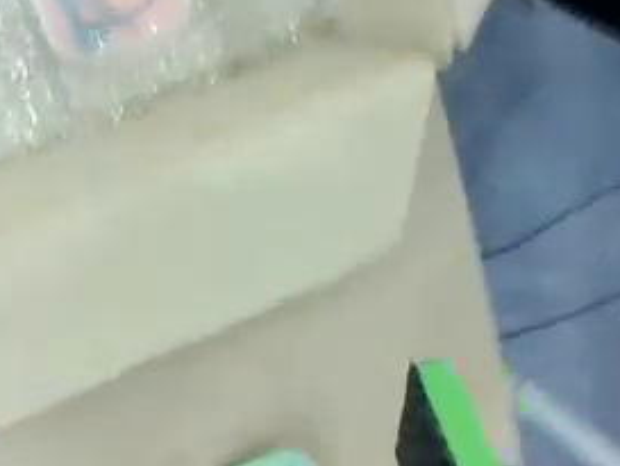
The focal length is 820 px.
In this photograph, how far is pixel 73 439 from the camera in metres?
0.389

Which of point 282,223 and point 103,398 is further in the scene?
point 103,398

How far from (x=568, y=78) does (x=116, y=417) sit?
135.7 cm

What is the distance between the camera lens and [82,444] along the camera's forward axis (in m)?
0.392

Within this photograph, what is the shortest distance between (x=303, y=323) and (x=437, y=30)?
18.4 centimetres

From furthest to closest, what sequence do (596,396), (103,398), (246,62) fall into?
(596,396), (103,398), (246,62)

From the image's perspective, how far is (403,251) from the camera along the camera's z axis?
0.428 metres

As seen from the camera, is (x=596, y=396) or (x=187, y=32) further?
(x=596, y=396)

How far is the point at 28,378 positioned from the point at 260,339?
12.7cm

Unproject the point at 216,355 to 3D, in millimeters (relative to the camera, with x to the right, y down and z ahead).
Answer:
(-46, 62, 406)

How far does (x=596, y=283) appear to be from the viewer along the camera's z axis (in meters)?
1.745

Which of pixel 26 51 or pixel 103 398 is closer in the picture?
pixel 26 51

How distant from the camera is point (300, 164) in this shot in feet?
0.969

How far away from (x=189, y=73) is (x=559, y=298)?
4.944ft

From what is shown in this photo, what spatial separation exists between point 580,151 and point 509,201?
0.635 ft

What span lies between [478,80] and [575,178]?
338 millimetres

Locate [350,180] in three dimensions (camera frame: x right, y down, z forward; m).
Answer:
(0.016, -0.020, 0.323)

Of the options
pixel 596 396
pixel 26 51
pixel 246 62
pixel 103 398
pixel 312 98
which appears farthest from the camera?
pixel 596 396

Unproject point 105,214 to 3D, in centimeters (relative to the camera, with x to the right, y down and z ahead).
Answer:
(-6.6, -0.6, 26.2)

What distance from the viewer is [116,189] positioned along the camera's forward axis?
0.869ft

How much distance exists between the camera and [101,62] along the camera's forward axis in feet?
1.072

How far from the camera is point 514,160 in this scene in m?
1.550

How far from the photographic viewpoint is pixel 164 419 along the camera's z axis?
0.405 m
